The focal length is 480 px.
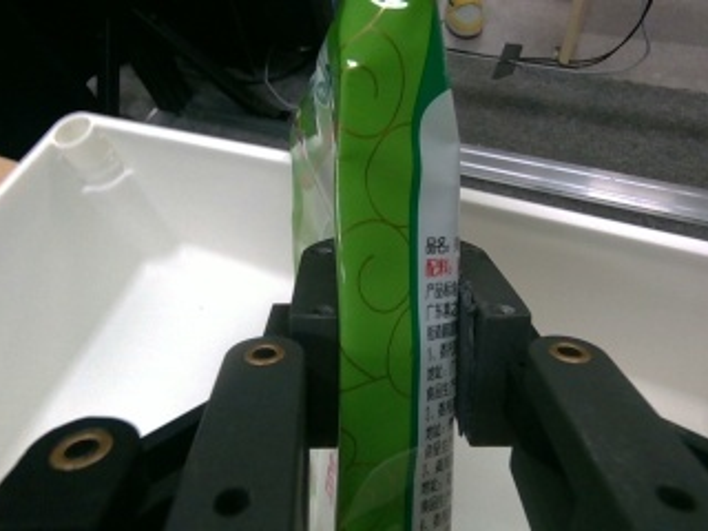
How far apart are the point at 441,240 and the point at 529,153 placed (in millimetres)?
1151

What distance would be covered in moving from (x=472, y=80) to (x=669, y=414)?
4.122 feet

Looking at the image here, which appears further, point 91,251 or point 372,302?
point 91,251

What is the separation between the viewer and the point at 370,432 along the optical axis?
0.257ft

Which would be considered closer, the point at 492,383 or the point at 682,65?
the point at 492,383

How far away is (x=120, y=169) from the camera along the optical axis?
0.693 feet

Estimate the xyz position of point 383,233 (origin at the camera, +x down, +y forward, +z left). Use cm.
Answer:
(-0.5, 7.5, -0.5)

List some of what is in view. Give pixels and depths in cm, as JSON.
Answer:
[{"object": "green packet", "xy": [381, 222], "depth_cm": 7.5}]

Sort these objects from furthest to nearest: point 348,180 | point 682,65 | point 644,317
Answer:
1. point 682,65
2. point 644,317
3. point 348,180

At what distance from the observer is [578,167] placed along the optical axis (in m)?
1.07

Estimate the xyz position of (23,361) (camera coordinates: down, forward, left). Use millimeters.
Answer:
(41, 207, 141)

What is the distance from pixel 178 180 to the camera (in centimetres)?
20.6

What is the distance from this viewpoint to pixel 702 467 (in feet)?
0.17

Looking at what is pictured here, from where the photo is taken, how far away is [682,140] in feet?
3.49

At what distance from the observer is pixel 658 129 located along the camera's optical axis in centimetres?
109.1

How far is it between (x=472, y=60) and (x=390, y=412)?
142.1 centimetres

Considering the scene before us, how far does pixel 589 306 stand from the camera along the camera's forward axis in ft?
0.53

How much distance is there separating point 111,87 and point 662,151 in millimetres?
1326
